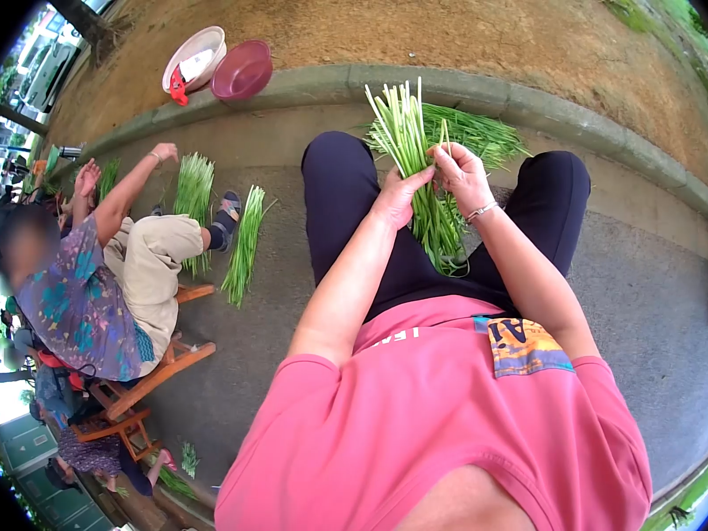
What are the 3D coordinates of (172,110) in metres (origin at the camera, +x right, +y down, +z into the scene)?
(-0.845, -0.710, 0.892)

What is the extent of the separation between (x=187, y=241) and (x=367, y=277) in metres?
0.592

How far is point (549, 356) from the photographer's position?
19.2 cm

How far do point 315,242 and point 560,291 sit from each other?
0.379m

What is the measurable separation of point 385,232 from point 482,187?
0.495 ft

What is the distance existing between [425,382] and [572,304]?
0.747 feet

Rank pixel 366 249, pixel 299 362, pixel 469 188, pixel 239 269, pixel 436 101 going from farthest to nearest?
pixel 239 269, pixel 436 101, pixel 366 249, pixel 469 188, pixel 299 362

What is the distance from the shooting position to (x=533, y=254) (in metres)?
0.284

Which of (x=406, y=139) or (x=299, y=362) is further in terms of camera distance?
(x=406, y=139)

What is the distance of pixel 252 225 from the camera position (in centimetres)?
92.5

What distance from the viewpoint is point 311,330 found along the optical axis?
1.052 ft

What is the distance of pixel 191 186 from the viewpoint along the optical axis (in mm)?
963

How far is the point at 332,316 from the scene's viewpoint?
1.089 ft

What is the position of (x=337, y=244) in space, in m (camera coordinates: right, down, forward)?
(-0.026, -0.034, 0.433)

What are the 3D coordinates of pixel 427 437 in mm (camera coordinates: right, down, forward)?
(52, 126, 165)

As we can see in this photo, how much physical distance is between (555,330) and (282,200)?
0.894m

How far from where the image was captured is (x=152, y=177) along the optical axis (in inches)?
40.92

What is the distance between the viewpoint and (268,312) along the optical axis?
95.0cm

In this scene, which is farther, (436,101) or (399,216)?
(436,101)

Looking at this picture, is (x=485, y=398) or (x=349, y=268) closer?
(x=485, y=398)

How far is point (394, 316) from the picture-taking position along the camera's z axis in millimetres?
362

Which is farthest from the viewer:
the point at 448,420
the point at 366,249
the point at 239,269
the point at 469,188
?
the point at 239,269

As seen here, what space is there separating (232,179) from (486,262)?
0.972 metres
